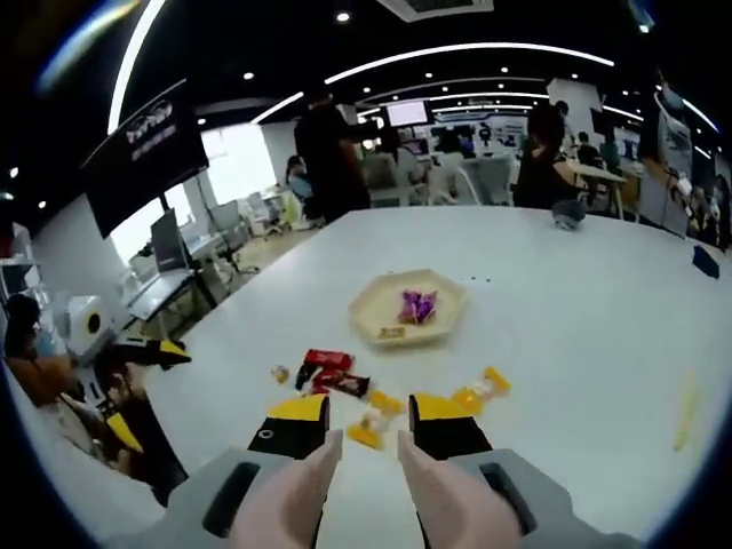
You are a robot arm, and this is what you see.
more distant: the point at (x=496, y=431) or the point at (x=344, y=405) = point at (x=344, y=405)
more distant: the point at (x=352, y=454) or the point at (x=253, y=316) = point at (x=253, y=316)
more distant: the point at (x=507, y=143) or the point at (x=212, y=132) = point at (x=507, y=143)
depth reading for the point at (x=493, y=367) (inches) = 12
3D dist the point at (x=496, y=431) to the point at (x=507, y=143) (inches) = 247
